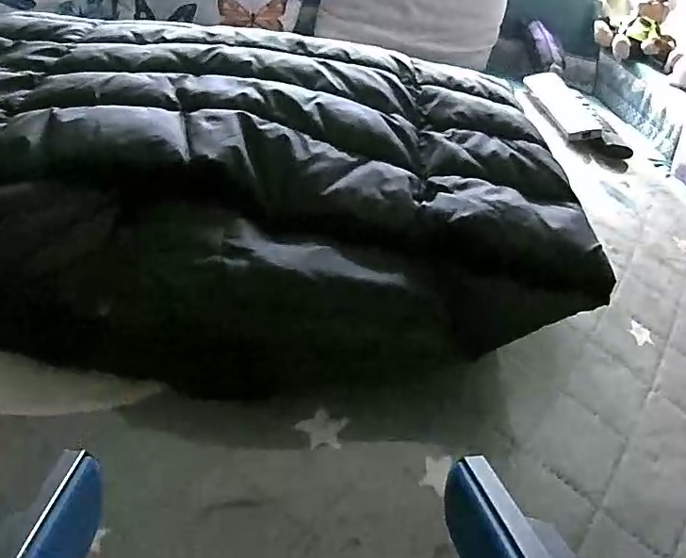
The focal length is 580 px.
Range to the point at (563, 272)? 23.1 cm
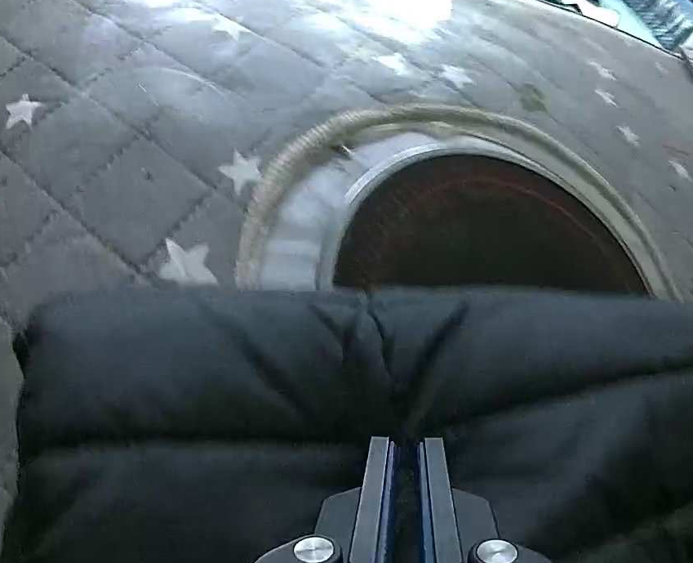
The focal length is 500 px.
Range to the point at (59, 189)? 20.3 cm
